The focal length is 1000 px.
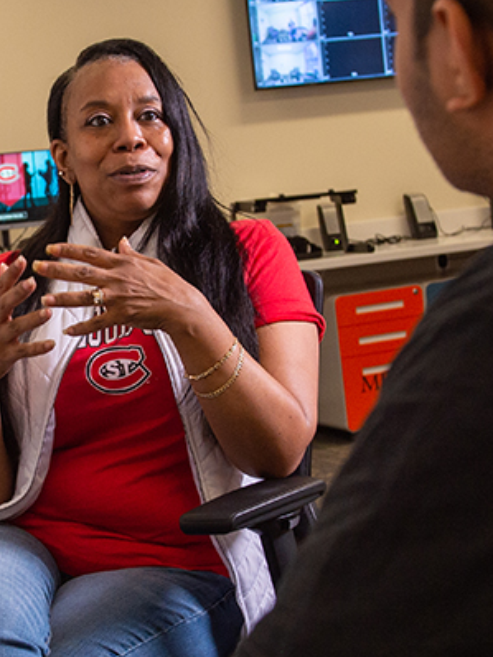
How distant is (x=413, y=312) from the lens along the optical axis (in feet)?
15.5

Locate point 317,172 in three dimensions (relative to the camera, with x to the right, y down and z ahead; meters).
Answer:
(0.35, -0.78, 5.04)

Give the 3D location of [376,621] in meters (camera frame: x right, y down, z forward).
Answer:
(0.06, 0.13, 0.46)

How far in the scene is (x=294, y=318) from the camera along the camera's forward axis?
1583mm

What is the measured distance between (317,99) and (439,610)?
4751mm

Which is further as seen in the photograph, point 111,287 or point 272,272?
point 272,272

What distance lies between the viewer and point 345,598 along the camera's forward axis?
0.47 metres

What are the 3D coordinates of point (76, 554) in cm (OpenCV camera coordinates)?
(-25, 33, 144)

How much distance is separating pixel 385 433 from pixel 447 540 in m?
0.06

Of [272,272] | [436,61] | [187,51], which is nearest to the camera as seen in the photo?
[436,61]

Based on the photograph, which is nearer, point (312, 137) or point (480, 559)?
point (480, 559)

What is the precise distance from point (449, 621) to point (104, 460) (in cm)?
108

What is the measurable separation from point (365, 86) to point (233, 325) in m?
3.81

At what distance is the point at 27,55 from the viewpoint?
4.56 meters

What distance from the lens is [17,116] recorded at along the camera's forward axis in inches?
179

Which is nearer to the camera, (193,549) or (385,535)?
(385,535)

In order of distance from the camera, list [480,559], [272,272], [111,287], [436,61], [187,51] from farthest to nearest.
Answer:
[187,51], [272,272], [111,287], [436,61], [480,559]

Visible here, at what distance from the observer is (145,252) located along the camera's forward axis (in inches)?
65.3

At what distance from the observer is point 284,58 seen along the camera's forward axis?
16.0ft

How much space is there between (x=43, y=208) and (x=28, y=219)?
82 mm

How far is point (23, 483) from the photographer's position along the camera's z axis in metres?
1.48

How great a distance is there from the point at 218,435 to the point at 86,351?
0.27 m

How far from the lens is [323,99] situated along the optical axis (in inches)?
198
